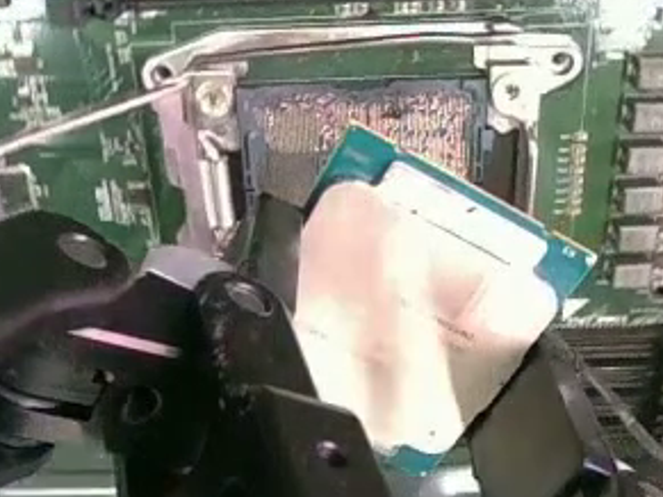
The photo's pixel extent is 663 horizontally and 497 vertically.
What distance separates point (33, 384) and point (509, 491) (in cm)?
7.6

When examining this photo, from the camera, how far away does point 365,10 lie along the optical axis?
0.214m

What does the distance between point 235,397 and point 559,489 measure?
0.058 meters

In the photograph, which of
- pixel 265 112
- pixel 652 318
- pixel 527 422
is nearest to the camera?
pixel 527 422

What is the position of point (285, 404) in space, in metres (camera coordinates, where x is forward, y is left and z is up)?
(0.092, 0.005, -0.016)

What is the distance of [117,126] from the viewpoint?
22.8 centimetres

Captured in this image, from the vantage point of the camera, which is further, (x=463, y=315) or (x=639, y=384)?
(x=639, y=384)

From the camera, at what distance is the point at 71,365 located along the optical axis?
0.104 m

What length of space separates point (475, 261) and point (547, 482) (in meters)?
0.037

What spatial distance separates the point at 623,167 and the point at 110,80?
0.413 feet

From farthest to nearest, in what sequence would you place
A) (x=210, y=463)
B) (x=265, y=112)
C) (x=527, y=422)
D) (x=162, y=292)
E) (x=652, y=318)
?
(x=652, y=318) → (x=265, y=112) → (x=527, y=422) → (x=162, y=292) → (x=210, y=463)

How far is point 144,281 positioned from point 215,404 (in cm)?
2.7

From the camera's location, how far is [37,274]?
3.94 inches

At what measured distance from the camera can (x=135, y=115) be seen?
22.7 centimetres

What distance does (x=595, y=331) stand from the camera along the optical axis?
0.813ft

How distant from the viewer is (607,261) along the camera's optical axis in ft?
0.783

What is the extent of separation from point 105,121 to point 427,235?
0.113 meters

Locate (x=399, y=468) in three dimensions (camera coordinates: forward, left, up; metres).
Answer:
(0.163, -0.013, -0.041)

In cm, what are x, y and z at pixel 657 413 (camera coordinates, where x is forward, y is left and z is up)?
(24.9, -9.2, -4.6)

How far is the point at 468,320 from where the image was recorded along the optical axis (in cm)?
14.9

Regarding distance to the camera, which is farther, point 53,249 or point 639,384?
point 639,384

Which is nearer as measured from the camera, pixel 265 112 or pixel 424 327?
pixel 424 327

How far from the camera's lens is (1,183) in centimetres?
23.5
